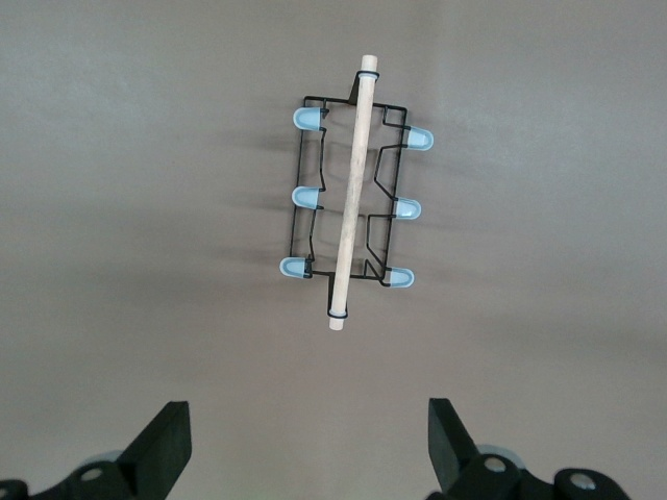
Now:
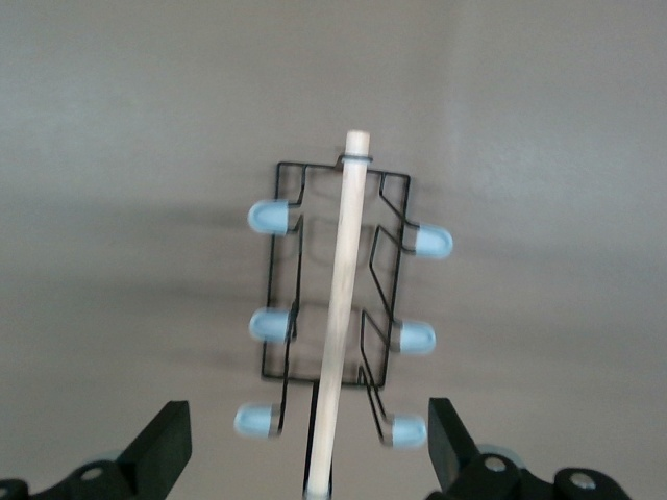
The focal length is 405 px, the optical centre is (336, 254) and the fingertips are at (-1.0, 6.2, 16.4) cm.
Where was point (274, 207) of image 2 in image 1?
[310, 112]
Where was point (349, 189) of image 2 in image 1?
[363, 93]
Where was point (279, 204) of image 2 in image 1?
[314, 110]
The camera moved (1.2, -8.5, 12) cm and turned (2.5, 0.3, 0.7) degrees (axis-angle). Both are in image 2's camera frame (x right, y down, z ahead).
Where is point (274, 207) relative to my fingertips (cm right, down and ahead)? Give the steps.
In image 1: (310, 112)
Lens distortion: small
With the camera's turn undone = (310, 112) rotated by (-2.5, -0.3, -0.7) degrees = (307, 132)
Disparity in y = 132 - 207 = -75 px
Pixels from centre = 132 - 254 = -122 px
Depth = (focal length × move down - pixels from centre × move ahead) / disparity = (405 × (-8.5) - (-122) × 12) / (-75) = (-3442.5 - (-1464)) / (-75) = -1978.5 / (-75) = 26.4 cm
Right of the camera = (x - centre x) × depth / focal length = (274 - 336) × 26.4 / 405 = -4.0 cm
Down from the camera = (y - centre y) × depth / focal length = (207 - 254) × 26.4 / 405 = -3.1 cm
From the fingertips = (right, down, depth) - fingertips = (-4.0, -3.1, 26.4) - (-1.0, 6.2, 16.4) = (-3.0, -9.3, 10.0) cm
Would closing now pinch that exact spot? no
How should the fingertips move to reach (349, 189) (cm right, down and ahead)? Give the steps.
In image 1: (363, 93)
Lens distortion: small
With the camera's turn undone = (363, 93) rotated by (-2.5, -0.3, -0.7) degrees = (359, 113)
Disparity in y = 113 - 189 = -76 px
Pixels from centre = 113 - 254 = -141 px
Depth = (focal length × move down - pixels from centre × move ahead) / disparity = (405 × (-8.5) - (-141) × 12) / (-76) = (-3442.5 - (-1692)) / (-76) = -1750.5 / (-76) = 23.0 cm
Right of the camera = (x - centre x) × depth / focal length = (349 - 336) × 23.0 / 405 = 0.7 cm
Down from the camera = (y - centre y) × depth / focal length = (189 - 254) × 23.0 / 405 = -3.7 cm
From the fingertips = (right, down, depth) - fingertips = (0.7, -3.7, 23.0) - (-1.0, 6.2, 16.4) = (1.7, -9.9, 6.6) cm
Would closing now pinch that exact spot? no
